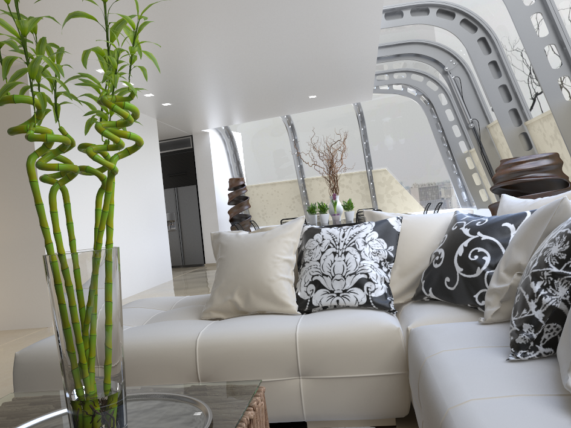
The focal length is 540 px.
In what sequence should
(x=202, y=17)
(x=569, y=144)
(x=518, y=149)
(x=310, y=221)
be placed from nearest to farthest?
1. (x=569, y=144)
2. (x=202, y=17)
3. (x=518, y=149)
4. (x=310, y=221)

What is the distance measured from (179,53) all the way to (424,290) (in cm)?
449

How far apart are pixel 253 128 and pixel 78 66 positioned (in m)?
6.18

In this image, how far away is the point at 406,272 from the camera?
2.74 meters

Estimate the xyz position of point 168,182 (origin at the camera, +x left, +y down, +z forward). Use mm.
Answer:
(2624, -707, 12017)

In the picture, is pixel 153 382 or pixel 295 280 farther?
pixel 295 280

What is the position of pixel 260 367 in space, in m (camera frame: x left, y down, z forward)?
(0.11, 0.68, 2.35)

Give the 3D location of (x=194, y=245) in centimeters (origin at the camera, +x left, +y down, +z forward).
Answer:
(200, 71, 1181)

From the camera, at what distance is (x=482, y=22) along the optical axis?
6.10m

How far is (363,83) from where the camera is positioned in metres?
8.45

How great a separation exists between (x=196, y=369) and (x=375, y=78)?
785 centimetres

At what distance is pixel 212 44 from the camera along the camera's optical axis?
19.2ft

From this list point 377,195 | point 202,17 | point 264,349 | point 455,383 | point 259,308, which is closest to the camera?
point 455,383

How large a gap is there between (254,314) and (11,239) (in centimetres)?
420

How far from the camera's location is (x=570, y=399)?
4.22 ft

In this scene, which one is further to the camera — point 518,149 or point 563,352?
point 518,149

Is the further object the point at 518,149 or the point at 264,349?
the point at 518,149

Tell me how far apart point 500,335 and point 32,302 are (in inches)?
211

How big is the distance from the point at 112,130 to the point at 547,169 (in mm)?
3351

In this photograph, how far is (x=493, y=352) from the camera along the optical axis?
170cm

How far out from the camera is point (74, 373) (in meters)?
1.40

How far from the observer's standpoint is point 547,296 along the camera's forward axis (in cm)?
158

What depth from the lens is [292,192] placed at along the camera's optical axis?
482 inches
